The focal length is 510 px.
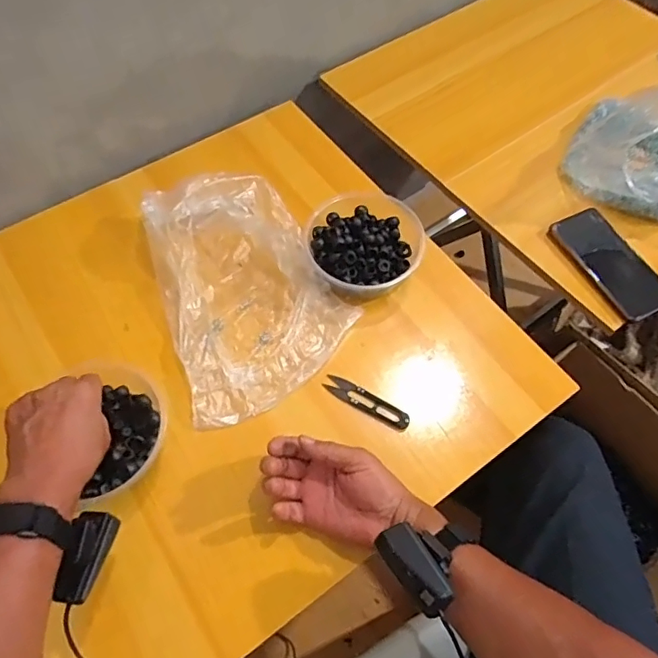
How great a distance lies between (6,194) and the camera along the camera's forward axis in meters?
0.672

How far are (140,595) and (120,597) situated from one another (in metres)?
0.018

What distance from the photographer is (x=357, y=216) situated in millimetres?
642

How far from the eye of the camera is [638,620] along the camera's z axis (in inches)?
19.57

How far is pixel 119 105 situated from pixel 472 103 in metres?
0.606

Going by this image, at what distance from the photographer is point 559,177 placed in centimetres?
73.8

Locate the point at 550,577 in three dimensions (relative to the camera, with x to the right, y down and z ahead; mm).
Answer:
(230, 258, 535)

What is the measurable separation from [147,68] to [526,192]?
0.545m

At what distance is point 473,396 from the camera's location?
579 millimetres

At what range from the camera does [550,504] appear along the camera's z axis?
21.84 inches

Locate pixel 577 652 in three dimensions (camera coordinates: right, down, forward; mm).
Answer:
(171, 222, 354)

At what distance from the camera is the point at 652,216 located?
690 mm

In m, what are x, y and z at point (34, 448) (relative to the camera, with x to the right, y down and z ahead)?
(-0.246, 0.099, 0.430)

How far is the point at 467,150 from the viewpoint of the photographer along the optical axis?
100.0cm

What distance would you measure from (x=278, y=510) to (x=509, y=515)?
0.293m

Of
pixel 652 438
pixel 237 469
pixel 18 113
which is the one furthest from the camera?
pixel 652 438

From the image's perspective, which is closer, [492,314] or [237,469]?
[237,469]

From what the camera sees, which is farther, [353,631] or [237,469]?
[353,631]

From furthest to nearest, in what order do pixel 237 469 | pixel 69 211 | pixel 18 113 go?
pixel 69 211
pixel 18 113
pixel 237 469

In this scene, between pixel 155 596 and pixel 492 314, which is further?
pixel 492 314

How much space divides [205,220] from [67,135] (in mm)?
226

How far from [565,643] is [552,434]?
0.272 m

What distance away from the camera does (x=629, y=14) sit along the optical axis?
895mm
